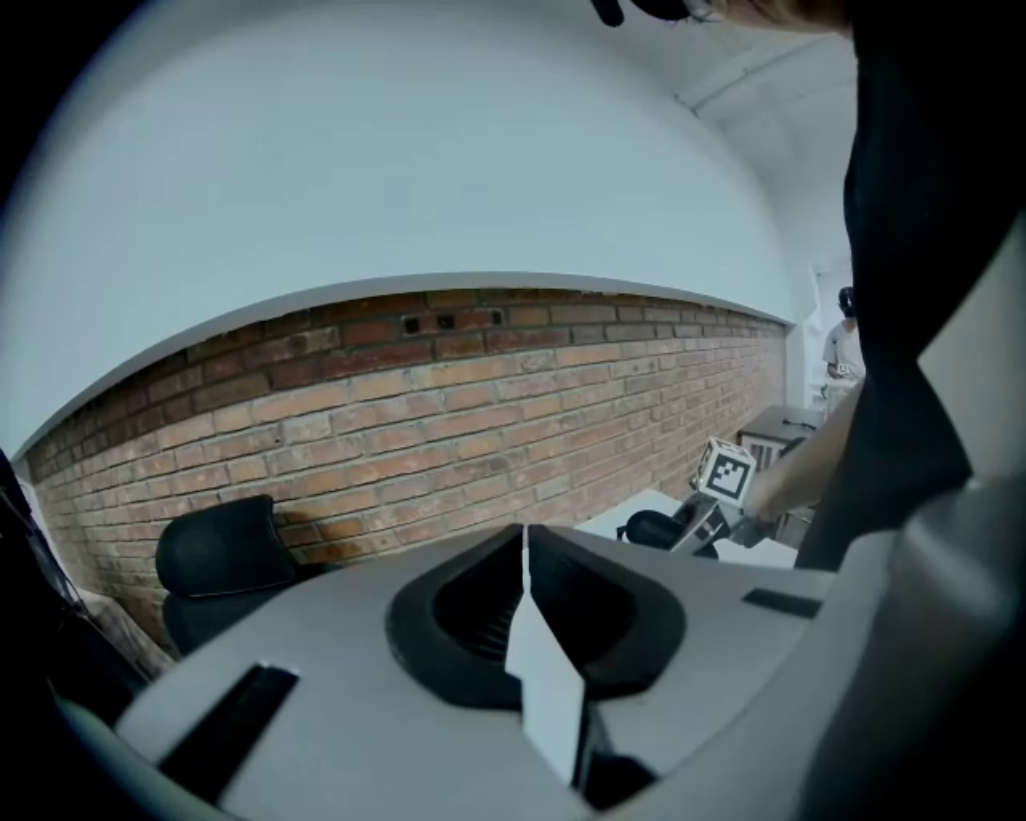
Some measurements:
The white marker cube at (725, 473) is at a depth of 26.1cm.
